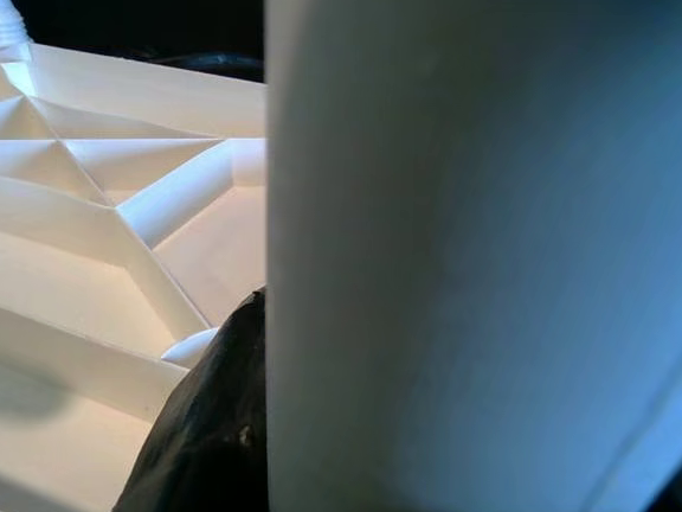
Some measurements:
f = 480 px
I want to know how far the leg at [481, 255] is from the camera.
Answer: 5.2 cm, roughly.
What distance separates the spot at [109, 166] from the camera?
Answer: The spot at [109, 166] sits about 21.2 cm away.
From where this photo was taken, how far away is the spot at [39, 69]?
Answer: Roughly 33.5 cm.
